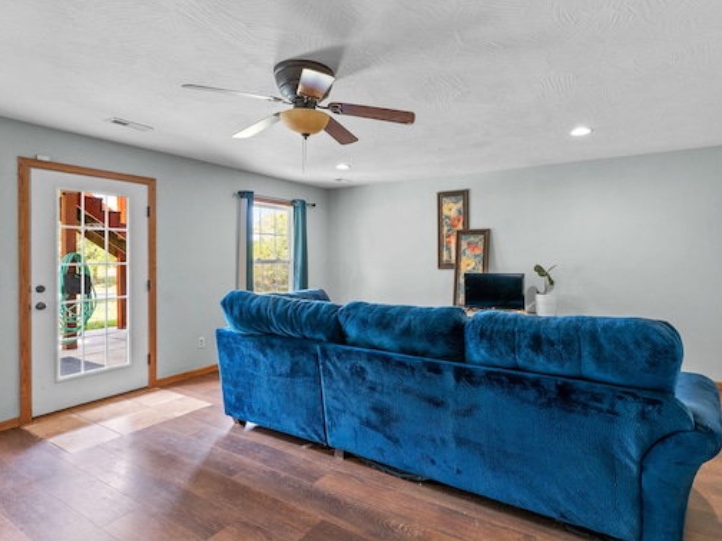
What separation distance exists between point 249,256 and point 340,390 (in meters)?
2.99

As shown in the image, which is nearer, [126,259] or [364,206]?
[126,259]

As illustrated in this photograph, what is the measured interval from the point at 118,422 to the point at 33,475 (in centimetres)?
80

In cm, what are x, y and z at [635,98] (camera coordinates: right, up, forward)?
(181, 114, 267)

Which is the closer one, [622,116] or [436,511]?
[436,511]

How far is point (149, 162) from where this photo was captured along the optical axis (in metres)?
4.30

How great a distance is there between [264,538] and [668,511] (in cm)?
172

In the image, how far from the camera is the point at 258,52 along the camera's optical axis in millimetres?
2221

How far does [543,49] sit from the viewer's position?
2.10m

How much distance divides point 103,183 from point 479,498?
3958 millimetres

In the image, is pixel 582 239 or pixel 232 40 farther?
pixel 582 239

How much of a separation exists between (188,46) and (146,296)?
9.12ft

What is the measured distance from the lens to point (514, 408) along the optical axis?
1.91 meters

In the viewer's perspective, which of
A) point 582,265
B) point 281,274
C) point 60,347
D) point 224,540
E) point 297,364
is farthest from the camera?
point 281,274

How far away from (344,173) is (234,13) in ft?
11.4

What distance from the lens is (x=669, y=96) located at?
2.62 m

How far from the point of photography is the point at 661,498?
1.57 meters

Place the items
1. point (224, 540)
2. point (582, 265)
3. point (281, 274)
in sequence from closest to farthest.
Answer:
point (224, 540) < point (582, 265) < point (281, 274)

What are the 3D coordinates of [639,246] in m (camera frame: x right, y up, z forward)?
(2.86, 0.24, 4.11)

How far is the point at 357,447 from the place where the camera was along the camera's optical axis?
2541mm

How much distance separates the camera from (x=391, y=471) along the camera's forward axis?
97.1 inches

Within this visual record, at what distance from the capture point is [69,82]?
2.69 metres

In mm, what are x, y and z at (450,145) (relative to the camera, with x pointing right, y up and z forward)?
(850, 1172, 3914)
